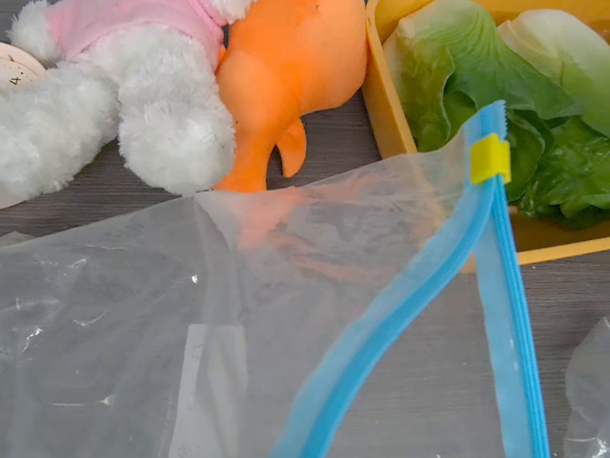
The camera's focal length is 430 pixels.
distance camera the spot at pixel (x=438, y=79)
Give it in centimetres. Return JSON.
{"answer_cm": 30.3}
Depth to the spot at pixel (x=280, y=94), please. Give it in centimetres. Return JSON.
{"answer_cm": 31.9}
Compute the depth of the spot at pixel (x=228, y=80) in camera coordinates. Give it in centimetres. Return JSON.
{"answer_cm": 31.2}
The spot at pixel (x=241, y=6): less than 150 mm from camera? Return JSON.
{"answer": false}
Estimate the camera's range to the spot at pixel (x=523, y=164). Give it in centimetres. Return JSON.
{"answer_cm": 32.2}
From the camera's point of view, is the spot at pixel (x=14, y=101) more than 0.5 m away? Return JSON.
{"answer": false}
